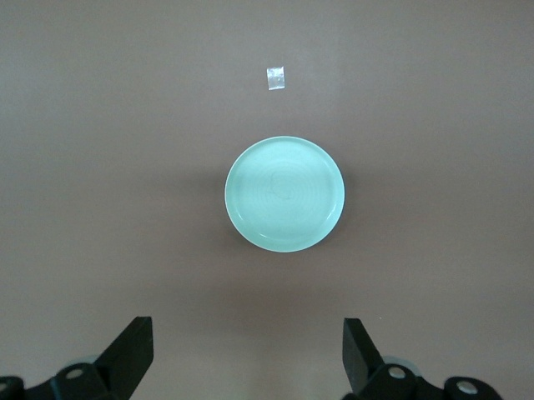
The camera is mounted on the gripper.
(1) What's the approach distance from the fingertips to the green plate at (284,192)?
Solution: That'd be 35.3 cm.
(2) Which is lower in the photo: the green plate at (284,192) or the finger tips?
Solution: In the photo, the finger tips appear lower than the green plate at (284,192).
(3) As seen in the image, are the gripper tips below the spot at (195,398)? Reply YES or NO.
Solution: NO.
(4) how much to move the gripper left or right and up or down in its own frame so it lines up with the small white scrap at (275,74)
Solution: You'd move 1.9 cm to the right and 22.1 cm up.
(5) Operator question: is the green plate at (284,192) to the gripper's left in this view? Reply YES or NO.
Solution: NO
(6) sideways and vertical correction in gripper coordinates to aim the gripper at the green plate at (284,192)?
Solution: The alignment correction needed for the green plate at (284,192) in the gripper's own frame is 3.4 cm to the right and 5.0 cm up.
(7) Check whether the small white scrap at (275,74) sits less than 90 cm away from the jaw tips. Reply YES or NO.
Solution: YES
